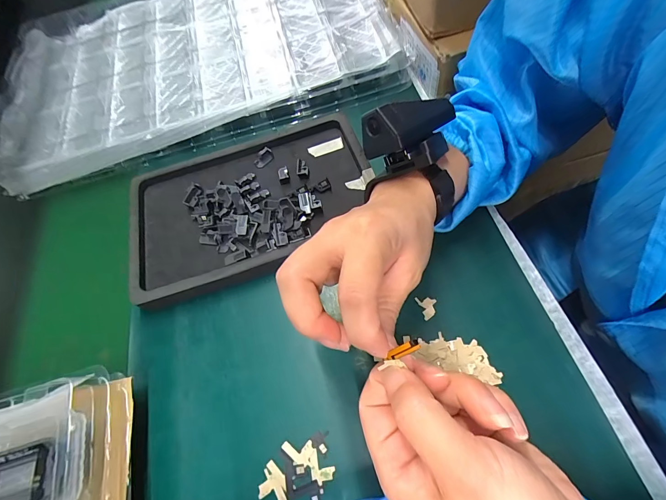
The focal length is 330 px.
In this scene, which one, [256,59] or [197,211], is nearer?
[197,211]

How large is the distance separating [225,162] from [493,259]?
0.29m

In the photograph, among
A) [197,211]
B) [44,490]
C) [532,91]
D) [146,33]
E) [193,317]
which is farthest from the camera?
[146,33]

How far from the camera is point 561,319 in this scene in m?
0.26

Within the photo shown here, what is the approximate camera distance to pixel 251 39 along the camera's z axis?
0.42m

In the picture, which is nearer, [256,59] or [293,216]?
[293,216]

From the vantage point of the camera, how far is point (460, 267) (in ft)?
0.93

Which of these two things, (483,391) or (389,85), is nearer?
(483,391)

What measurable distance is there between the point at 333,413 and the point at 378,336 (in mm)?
127

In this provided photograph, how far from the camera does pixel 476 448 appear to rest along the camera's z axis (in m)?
0.13

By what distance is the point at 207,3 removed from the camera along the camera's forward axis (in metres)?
0.46

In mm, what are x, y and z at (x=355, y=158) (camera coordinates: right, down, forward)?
(24, -96, 342)

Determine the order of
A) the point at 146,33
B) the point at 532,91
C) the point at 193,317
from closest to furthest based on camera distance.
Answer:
1. the point at 532,91
2. the point at 193,317
3. the point at 146,33

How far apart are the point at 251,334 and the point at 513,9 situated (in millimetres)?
321

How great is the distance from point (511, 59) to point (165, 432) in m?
0.41

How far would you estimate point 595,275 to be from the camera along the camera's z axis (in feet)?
0.79

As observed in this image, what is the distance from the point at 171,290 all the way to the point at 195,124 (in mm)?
195

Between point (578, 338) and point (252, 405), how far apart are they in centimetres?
25.4

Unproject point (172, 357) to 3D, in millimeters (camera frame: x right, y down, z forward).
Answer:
(-138, 92, 279)

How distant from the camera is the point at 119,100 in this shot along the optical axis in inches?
15.65

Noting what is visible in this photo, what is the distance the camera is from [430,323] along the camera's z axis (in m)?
0.27

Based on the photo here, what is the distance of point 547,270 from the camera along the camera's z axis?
0.41 meters

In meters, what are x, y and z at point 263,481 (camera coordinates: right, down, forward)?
(-0.050, 0.166, 0.235)
